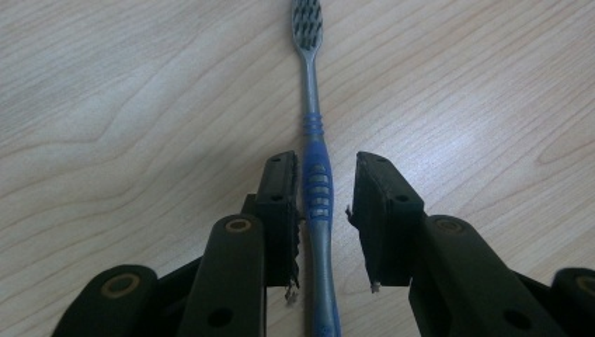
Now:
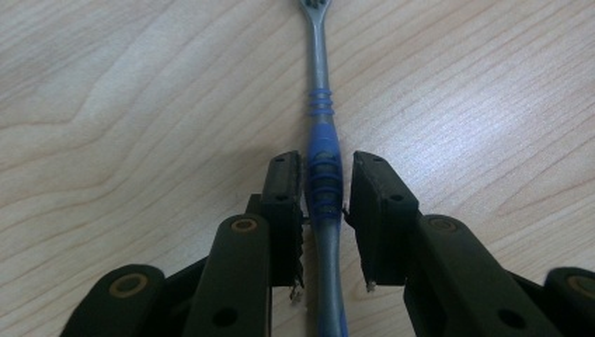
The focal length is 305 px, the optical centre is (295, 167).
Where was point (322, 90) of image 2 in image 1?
[314, 114]
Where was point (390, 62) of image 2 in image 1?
[368, 92]
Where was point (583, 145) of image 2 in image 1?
[520, 158]
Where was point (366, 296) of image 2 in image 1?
[356, 291]
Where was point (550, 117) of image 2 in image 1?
[494, 136]
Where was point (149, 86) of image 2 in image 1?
[168, 110]
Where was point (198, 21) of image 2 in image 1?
[212, 58]
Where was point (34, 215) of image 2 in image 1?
[57, 224]
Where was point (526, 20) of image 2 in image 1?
[470, 62]
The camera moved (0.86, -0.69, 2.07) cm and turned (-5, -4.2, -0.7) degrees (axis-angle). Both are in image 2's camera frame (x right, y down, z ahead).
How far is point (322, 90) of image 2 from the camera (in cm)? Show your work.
Same point in image 1: (314, 114)
Lens distortion: small
Without the rotation = (314, 114) rotated by (5, 4.2, 0.7) degrees = (338, 86)
Parallax in x = 338 - 322 = 16 px
Pixels from centre = 338 - 295 = 43 px
Depth = (focal length * move right - pixels from centre * move ahead) / parallax = (305 * 0.86 - 43 * 2.07) / 16 = (262.3 - 89.01) / 16 = 173.29 / 16 = 10.8 cm
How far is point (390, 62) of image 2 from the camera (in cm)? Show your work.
Same point in image 1: (368, 92)
Lens distortion: small
Without the rotation = (368, 92) rotated by (5, 4.2, 0.7) degrees = (396, 62)
Parallax in x = 396 - 390 = 6 px, too small to triangulate
Estimated depth: about 11.2 cm
